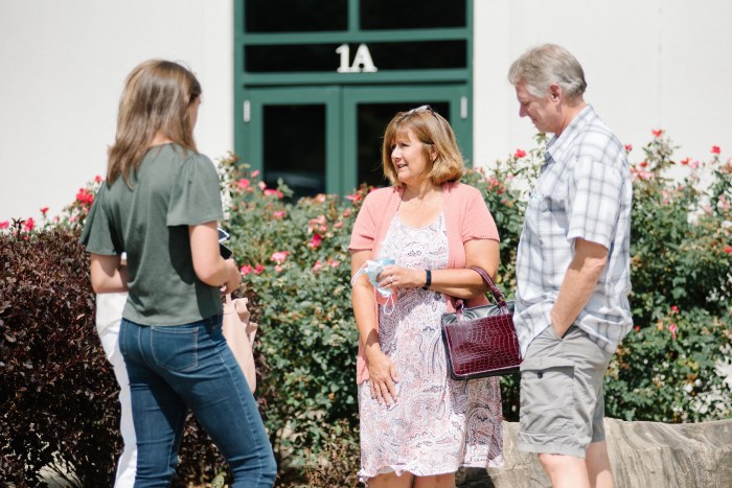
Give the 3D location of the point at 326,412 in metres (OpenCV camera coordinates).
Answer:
(-0.21, 0.89, 9.83)

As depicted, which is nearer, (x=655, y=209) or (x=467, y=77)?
(x=655, y=209)

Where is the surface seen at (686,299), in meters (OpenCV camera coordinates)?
(1.77, 0.31, 10.34)

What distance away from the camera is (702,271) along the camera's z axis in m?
10.1

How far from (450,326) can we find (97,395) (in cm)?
210

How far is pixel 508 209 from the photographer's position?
33.5 feet

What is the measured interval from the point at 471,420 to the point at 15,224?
121 inches

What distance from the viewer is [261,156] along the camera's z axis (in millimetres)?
14975

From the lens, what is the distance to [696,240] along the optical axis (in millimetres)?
10137

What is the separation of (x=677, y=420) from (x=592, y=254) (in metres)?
4.55

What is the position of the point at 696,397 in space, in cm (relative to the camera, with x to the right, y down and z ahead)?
(185, 86, 1042)

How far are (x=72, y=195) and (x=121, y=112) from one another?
9.14 m

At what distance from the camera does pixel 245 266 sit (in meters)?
10.2

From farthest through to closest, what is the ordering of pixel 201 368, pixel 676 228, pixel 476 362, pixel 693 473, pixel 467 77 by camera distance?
pixel 467 77 → pixel 676 228 → pixel 693 473 → pixel 476 362 → pixel 201 368

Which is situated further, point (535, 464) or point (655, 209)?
point (655, 209)

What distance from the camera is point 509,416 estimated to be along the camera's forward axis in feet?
33.6

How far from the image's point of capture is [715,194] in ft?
34.8

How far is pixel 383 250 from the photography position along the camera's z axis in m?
7.54

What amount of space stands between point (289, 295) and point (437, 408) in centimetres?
279

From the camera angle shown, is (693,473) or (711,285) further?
(711,285)

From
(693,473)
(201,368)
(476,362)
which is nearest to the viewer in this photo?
(201,368)

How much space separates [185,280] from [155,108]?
55cm

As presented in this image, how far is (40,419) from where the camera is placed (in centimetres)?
829
